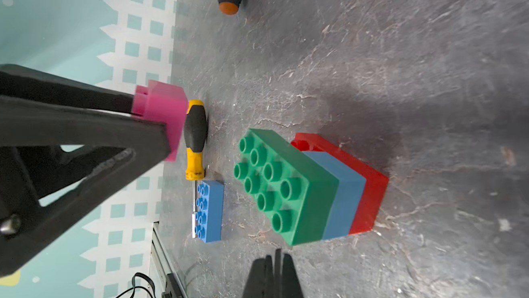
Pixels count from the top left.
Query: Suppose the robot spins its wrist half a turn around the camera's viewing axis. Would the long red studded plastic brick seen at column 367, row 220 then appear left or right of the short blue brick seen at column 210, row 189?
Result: left
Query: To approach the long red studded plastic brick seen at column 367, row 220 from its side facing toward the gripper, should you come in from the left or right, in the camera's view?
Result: left
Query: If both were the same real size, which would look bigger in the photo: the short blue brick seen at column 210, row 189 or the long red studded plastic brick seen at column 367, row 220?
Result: the long red studded plastic brick
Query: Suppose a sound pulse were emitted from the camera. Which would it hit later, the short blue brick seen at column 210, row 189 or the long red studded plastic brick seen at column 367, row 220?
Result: the short blue brick
